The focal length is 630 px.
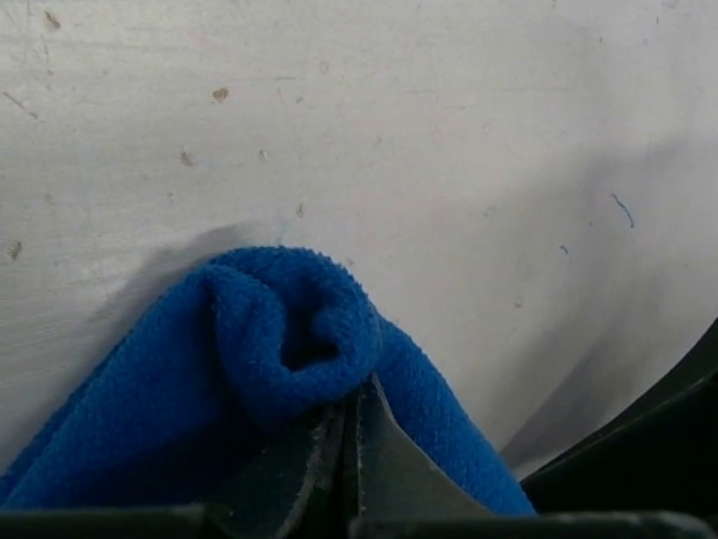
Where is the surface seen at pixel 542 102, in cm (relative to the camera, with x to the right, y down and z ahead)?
(6.1, -5.5, 20.5)

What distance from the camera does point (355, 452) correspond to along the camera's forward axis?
9.4 cm

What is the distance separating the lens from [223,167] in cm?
13.4

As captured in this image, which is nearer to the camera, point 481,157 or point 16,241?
point 16,241

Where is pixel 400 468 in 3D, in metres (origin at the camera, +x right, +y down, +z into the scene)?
(0.006, 0.028, 0.087)

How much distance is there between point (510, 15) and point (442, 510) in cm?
16.1

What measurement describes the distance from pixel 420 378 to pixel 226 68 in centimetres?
8.3

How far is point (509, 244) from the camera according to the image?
20.2 centimetres

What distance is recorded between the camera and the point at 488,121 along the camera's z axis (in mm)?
188

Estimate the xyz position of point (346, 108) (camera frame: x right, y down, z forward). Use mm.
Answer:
(-3, -39, 153)

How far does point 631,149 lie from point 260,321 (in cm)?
18.7

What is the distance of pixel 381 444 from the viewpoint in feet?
0.318

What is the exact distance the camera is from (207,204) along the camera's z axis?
0.133 m

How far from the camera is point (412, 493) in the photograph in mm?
78

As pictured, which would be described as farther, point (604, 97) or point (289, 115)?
point (604, 97)

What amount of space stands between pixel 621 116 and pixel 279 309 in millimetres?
175

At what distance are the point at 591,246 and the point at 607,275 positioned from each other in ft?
0.061

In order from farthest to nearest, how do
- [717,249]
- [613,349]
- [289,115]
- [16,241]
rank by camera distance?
[717,249] > [613,349] > [289,115] > [16,241]

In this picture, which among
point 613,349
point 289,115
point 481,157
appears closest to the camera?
point 289,115

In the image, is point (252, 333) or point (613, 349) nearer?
point (252, 333)

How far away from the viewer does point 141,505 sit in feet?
0.397

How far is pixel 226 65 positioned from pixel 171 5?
1.5 centimetres

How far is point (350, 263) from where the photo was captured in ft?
0.525
